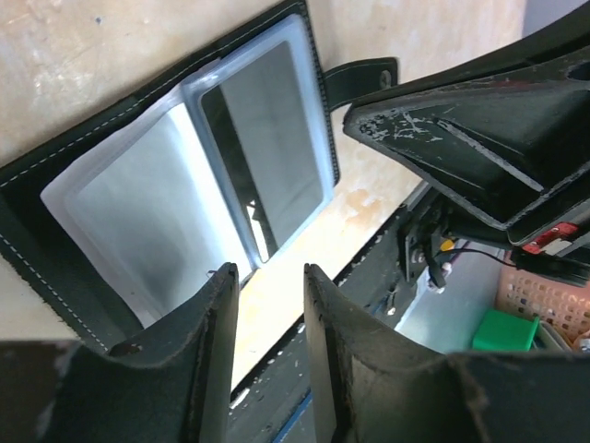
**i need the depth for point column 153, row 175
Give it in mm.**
Roughly 129 millimetres

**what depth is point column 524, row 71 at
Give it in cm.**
Roughly 14.0 centimetres

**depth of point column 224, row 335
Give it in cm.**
Roughly 11.1 centimetres

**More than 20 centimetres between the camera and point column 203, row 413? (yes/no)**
No

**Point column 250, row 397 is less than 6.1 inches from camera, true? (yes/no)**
No

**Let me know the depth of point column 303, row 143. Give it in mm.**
Roughly 191 millimetres

